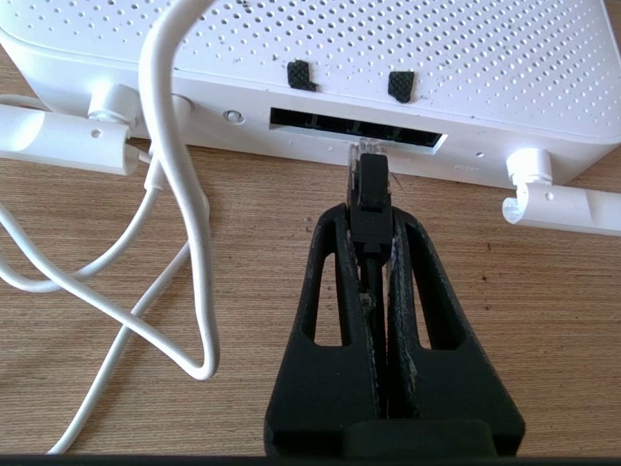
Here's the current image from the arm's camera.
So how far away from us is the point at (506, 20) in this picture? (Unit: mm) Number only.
133
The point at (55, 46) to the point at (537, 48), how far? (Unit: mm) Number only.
139
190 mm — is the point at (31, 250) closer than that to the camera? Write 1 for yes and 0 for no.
1
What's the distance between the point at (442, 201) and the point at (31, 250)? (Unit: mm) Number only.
124
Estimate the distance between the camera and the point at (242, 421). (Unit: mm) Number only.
114
